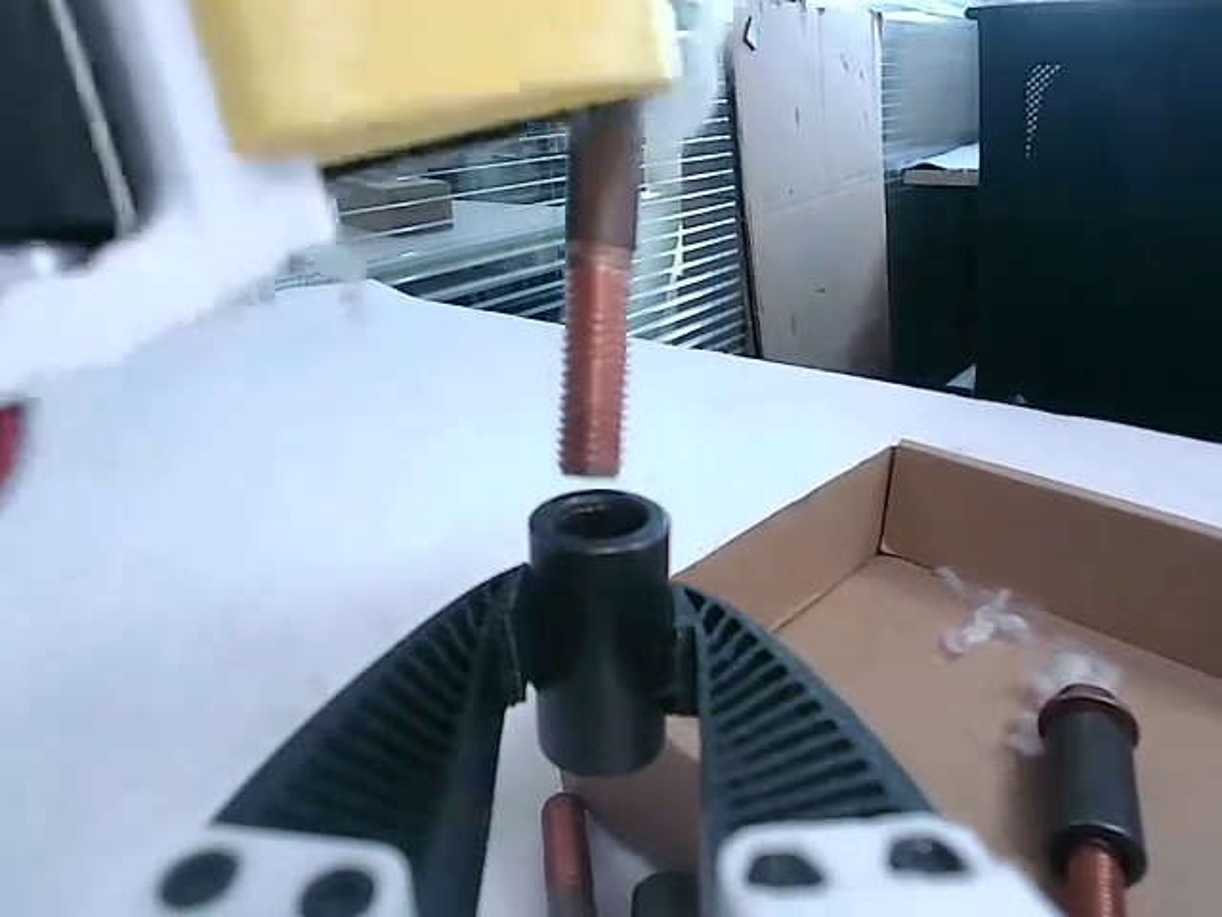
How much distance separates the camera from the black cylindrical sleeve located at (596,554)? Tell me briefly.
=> The distance between the lens and the black cylindrical sleeve located at (596,554) is 10.6 cm.
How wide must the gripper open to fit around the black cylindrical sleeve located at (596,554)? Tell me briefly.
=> For the black cylindrical sleeve located at (596,554), the width is 1.9 cm.
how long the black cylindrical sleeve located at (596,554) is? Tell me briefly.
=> The longest measurement of the black cylindrical sleeve located at (596,554) is around 3.8 cm.
